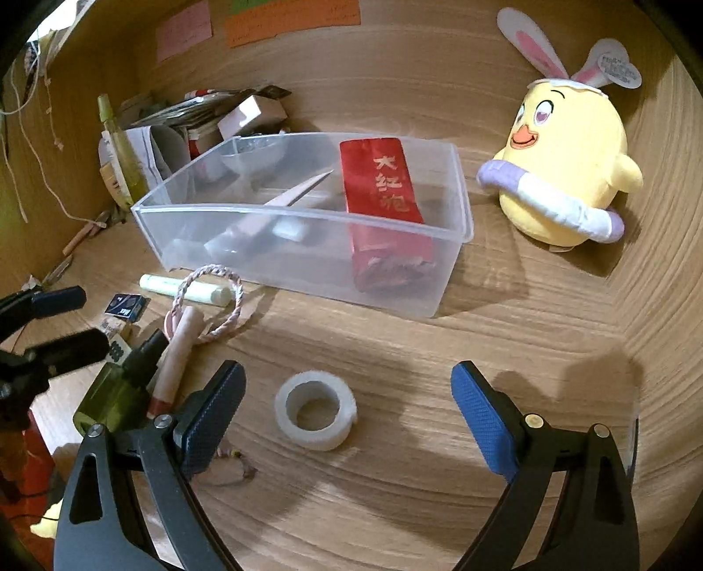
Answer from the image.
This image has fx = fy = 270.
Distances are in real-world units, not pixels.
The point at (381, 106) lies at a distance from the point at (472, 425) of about 36.2cm.
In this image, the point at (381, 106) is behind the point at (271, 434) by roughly 16.4cm.
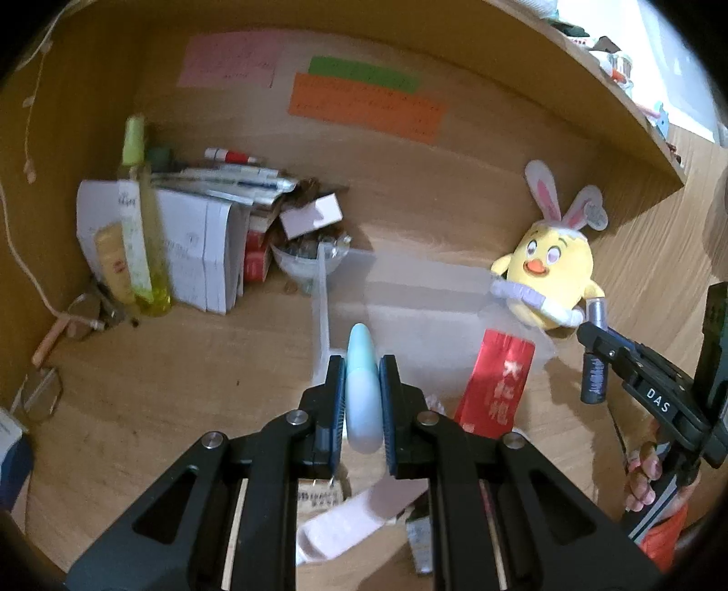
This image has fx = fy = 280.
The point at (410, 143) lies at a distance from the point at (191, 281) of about 33.7cm.
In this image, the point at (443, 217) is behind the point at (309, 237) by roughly 7.9cm.
